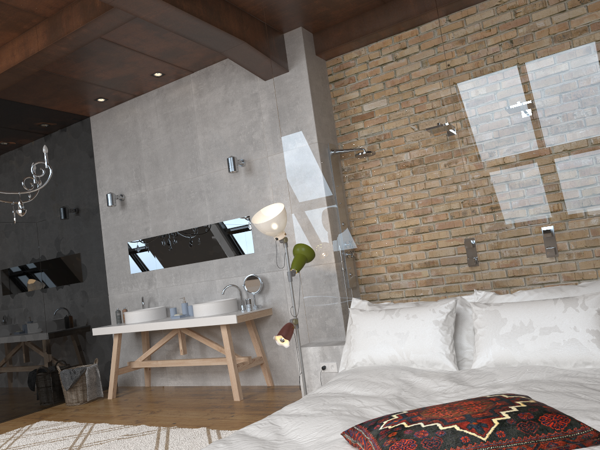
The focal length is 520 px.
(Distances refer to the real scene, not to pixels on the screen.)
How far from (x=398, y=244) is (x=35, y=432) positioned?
11.5 feet

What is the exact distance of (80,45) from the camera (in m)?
4.27

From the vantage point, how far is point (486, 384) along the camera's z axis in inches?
102

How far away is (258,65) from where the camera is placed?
15.9ft

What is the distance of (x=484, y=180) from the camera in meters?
3.45

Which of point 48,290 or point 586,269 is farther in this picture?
point 48,290

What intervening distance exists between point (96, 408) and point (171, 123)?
3092mm

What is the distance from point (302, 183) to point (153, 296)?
2.72 m

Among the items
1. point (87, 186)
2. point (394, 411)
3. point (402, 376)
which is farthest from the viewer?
point (87, 186)

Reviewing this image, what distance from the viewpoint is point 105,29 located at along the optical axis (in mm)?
4060

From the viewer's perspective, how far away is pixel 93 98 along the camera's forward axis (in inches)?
236

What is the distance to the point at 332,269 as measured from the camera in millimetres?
4039

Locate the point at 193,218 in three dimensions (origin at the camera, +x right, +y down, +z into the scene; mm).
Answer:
(-1163, -67, 5651)

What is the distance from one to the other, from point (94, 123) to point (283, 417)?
5.29m

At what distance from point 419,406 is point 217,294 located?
11.0 ft

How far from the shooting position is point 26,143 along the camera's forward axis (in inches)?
228

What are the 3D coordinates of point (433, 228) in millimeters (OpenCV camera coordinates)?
(930, 27, 3625)

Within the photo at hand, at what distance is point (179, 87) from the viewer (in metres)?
5.77

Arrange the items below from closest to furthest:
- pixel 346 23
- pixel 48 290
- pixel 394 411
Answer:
pixel 394 411 < pixel 346 23 < pixel 48 290

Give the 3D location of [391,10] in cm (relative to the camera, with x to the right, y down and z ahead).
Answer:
(67, -157, 379)

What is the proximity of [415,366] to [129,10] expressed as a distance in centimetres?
309

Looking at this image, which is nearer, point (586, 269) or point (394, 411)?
point (394, 411)

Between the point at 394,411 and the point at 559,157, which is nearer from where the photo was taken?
the point at 394,411
